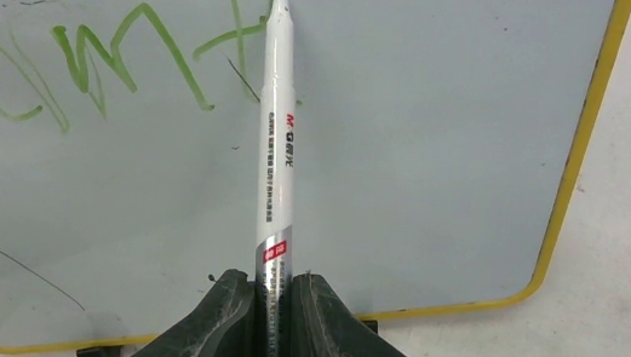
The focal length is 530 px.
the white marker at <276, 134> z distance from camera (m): 0.145
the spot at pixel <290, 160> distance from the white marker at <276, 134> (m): 0.008
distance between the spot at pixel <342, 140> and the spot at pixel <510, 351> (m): 0.164
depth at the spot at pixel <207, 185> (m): 0.206
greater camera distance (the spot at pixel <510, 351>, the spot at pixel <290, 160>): spot at pixel <510, 351>
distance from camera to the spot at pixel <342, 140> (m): 0.196
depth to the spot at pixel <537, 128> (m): 0.198
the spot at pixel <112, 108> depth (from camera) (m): 0.181
